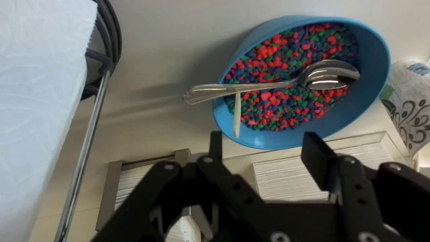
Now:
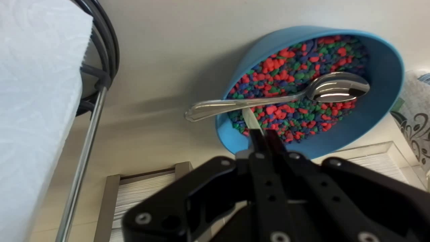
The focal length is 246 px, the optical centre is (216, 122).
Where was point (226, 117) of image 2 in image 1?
[223, 103]
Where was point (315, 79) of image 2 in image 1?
[308, 66]
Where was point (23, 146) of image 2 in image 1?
[38, 113]
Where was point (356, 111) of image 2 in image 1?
[347, 99]
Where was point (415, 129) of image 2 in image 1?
[403, 116]
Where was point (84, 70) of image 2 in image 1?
[89, 55]
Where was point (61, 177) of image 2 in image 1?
[65, 163]
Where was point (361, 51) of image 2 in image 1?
[350, 39]
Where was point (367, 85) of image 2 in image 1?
[357, 73]
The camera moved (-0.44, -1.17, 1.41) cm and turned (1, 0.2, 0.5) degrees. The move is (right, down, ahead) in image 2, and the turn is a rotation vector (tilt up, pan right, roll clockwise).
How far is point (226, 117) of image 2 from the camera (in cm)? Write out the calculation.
Same point in image 1: (223, 103)
Lens distortion: small
Without the rotation = (223, 103) rotated by (-1, -0.2, -0.5) degrees = (222, 107)
Parallax in y = 107 − 117 = -10 px
Pixels from centre = 107 − 122 = -15 px
Depth = (focal length × move down − pixels from centre × move ahead) / parallax = (246 × (-1.17) − (-15) × 1.41) / (-10) = (-287.82 − (-21.15)) / (-10) = -266.67 / (-10) = 26.7 cm
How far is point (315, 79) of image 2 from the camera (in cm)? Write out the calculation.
Same point in image 1: (308, 66)
Lens distortion: small
Without the rotation = (308, 66) rotated by (-1, -0.2, -0.5) degrees = (306, 70)
Parallax in x = 306 − 315 = -9 px, too small to triangulate
Depth ≈ 23.8 cm
